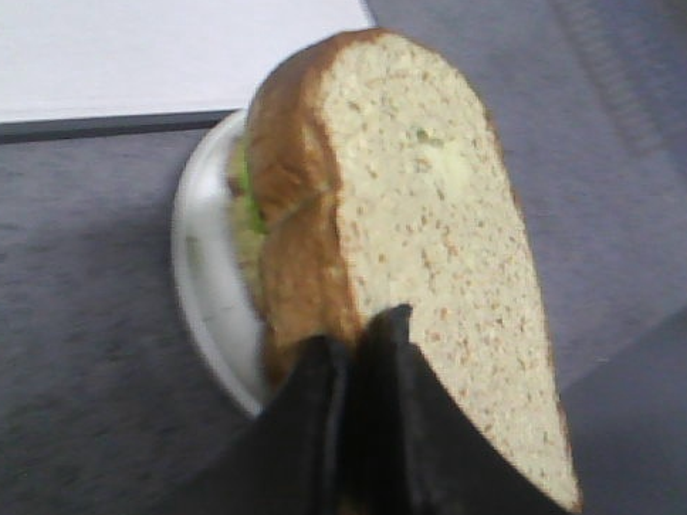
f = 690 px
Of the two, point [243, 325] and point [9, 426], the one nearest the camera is point [9, 426].
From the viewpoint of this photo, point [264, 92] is 14 centimeters away.
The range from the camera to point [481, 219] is 17 centimeters.
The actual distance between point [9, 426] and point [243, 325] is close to 10 centimeters.
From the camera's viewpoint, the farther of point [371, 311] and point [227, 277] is point [227, 277].
